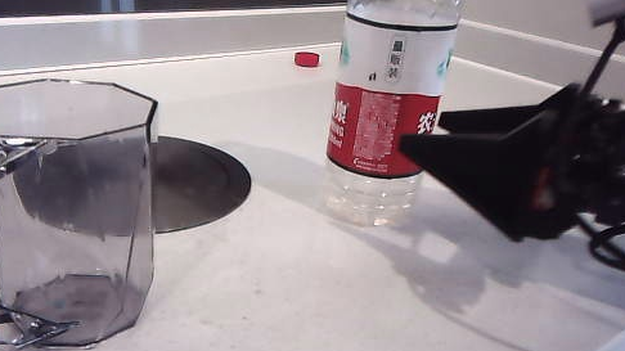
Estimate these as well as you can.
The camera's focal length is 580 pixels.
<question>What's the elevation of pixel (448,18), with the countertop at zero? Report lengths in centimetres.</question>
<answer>about 13.3 cm</answer>
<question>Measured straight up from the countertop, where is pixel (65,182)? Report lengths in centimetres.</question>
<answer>about 8.8 cm</answer>
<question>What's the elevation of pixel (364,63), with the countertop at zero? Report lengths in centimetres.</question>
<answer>about 10.5 cm</answer>
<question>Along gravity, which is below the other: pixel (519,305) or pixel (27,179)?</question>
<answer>pixel (519,305)</answer>
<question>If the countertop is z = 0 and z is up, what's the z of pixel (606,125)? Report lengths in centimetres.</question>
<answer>about 10.0 cm</answer>
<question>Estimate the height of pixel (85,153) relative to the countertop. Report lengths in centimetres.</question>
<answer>about 9.9 cm</answer>
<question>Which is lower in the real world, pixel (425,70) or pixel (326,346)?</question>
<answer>pixel (326,346)</answer>
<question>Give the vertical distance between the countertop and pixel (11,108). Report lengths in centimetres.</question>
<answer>about 9.7 cm</answer>
